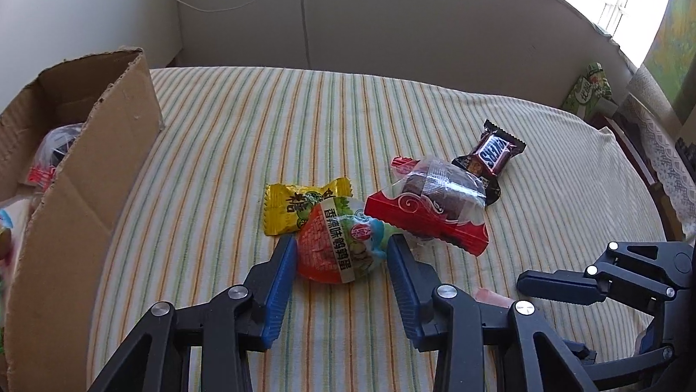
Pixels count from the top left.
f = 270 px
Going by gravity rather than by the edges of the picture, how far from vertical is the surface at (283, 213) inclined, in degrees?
74 deg
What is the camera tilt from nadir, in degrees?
35 deg
